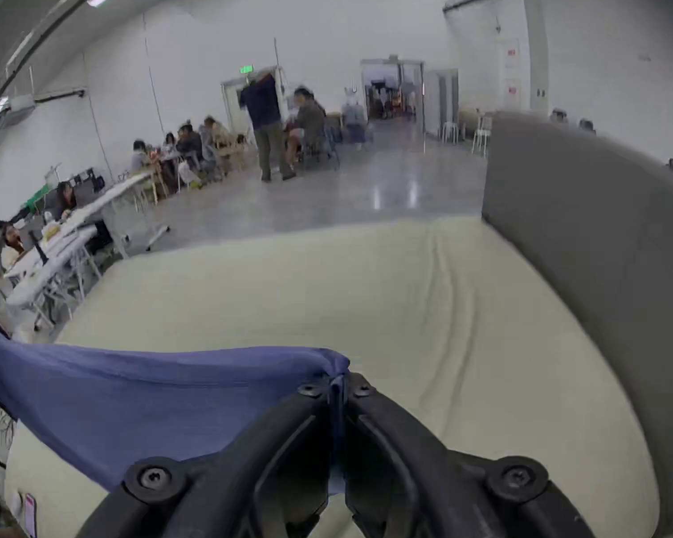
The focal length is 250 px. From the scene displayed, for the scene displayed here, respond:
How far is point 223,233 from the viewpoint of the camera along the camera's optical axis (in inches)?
92.89

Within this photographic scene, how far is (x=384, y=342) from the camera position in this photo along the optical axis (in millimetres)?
591

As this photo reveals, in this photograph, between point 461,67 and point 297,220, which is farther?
point 461,67

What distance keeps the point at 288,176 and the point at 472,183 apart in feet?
8.600

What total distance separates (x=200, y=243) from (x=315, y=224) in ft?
3.802

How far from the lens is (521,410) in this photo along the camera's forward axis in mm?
384

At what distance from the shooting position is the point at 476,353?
1.711 feet

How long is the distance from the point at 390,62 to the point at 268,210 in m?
5.488

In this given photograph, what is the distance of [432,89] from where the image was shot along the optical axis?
4.868 meters

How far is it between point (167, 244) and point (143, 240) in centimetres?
60.2

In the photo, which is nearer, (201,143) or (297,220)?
(297,220)

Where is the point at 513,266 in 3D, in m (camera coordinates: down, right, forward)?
(-0.007, 0.619, 0.747)

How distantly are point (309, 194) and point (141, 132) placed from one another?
20.404ft

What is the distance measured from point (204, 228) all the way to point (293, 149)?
183.0 centimetres

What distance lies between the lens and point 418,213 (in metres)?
2.360

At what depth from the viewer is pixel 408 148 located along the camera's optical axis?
477.5 cm

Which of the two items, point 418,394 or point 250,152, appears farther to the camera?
point 250,152

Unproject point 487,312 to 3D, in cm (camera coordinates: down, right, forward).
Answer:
(12.1, 41.6, 61.1)

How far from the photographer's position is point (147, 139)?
5.189 metres

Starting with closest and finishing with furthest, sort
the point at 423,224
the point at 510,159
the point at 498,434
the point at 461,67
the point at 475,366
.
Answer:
1. the point at 498,434
2. the point at 475,366
3. the point at 510,159
4. the point at 423,224
5. the point at 461,67

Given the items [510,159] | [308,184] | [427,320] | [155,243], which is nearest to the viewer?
[427,320]

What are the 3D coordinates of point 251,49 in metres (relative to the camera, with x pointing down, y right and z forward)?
(-5.326, -2.039, 4.368)

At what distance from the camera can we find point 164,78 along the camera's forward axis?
4.299m
